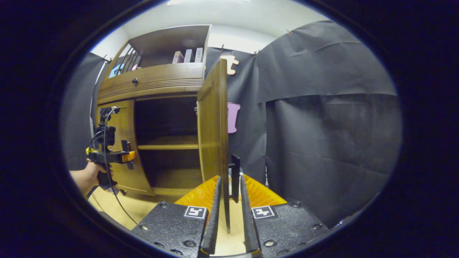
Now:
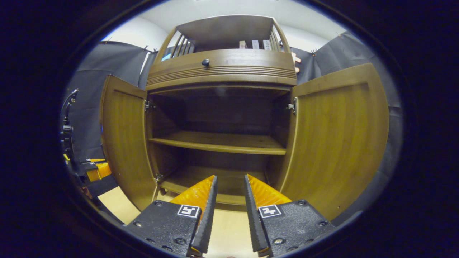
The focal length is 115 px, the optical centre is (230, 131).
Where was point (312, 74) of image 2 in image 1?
[249, 74]
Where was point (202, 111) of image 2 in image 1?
[141, 118]
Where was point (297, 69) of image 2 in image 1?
[232, 72]
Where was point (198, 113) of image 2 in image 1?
[138, 120]
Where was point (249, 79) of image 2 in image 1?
[161, 92]
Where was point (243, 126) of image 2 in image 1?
[174, 128]
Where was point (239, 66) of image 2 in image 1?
[157, 81]
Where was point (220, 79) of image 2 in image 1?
[143, 94]
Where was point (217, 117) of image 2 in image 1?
[152, 122]
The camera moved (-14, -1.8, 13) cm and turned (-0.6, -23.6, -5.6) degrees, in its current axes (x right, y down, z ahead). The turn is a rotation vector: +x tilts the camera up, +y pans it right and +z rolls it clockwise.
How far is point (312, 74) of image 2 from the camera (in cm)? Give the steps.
Match in image 1: (249, 74)
Lens distortion: too large to triangulate
Depth ≈ 87.7 cm
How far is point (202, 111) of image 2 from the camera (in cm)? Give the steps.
Match in image 1: (141, 118)
Lens distortion: too large to triangulate
Depth ≈ 73.3 cm
